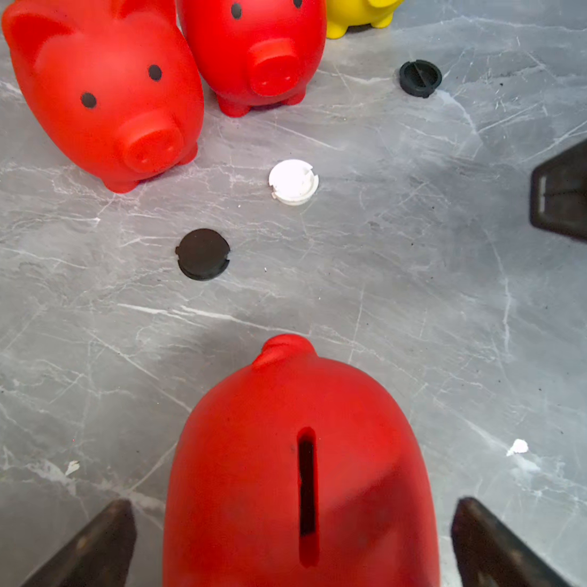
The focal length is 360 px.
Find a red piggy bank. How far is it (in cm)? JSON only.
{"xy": [101, 59], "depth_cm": 18.1}
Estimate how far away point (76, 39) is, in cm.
17.6
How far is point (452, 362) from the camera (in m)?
0.221
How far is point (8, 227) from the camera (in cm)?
25.0
